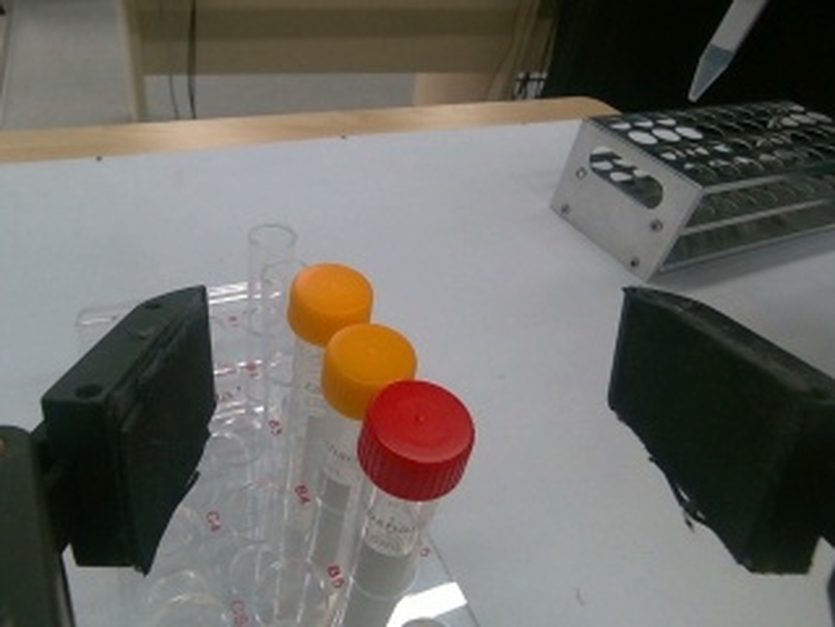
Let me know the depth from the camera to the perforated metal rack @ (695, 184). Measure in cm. 33.7
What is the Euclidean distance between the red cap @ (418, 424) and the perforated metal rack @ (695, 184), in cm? 31.7
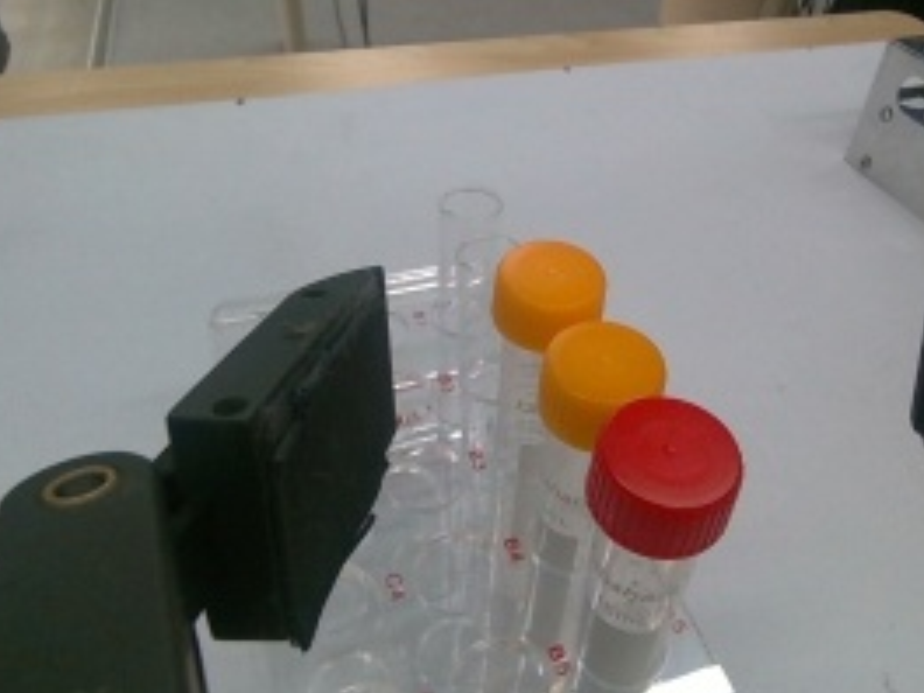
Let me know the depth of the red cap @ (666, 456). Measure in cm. 10.4
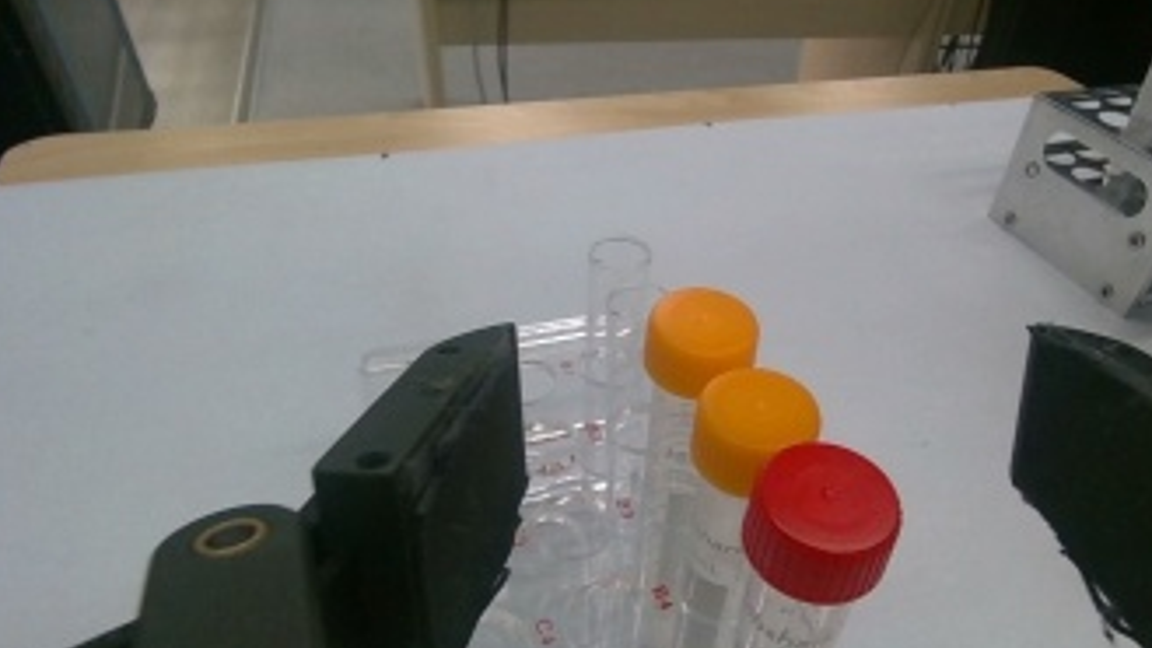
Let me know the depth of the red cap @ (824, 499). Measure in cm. 10.4
